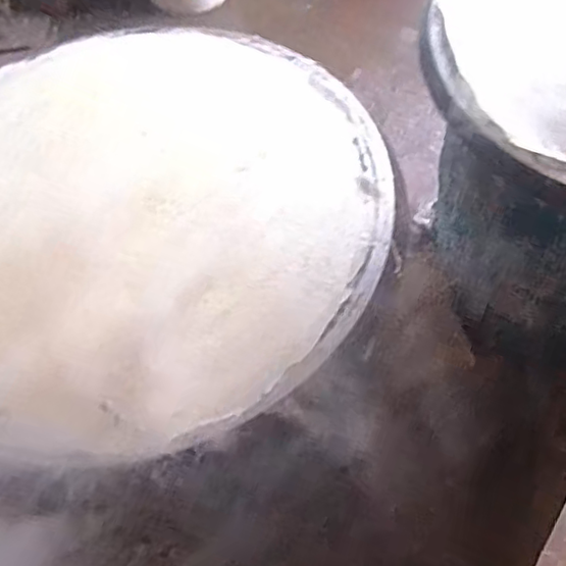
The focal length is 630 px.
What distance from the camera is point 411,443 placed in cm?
139.4

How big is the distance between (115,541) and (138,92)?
570 millimetres

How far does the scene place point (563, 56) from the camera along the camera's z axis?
2.806 ft

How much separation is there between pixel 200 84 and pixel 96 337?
376 millimetres

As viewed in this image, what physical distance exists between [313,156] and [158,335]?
29.5 cm

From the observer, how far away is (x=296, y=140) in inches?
32.96

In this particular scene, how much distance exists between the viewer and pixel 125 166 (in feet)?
2.75

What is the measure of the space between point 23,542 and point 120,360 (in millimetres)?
228

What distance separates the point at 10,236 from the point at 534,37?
0.76 metres

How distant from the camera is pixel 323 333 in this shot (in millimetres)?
714

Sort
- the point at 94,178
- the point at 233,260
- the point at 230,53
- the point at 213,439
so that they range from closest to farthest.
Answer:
the point at 213,439
the point at 233,260
the point at 94,178
the point at 230,53

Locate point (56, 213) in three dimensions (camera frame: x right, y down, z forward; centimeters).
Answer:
(-26.2, -8.6, 82.1)

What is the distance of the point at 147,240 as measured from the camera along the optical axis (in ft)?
2.56

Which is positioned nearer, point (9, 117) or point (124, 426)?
point (124, 426)

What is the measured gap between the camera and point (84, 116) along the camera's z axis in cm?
89.4

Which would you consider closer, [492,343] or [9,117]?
[9,117]

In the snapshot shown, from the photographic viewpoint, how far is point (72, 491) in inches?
27.81

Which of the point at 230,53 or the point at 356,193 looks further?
the point at 230,53

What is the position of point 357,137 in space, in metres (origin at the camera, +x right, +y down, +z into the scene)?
(0.104, -0.198, 0.841)

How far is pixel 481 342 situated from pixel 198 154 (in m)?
0.78

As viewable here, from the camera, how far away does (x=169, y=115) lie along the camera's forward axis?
864mm

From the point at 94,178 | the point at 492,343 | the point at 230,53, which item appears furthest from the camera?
the point at 492,343

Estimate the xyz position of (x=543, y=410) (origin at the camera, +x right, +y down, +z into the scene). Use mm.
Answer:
(568, 277, 1303)
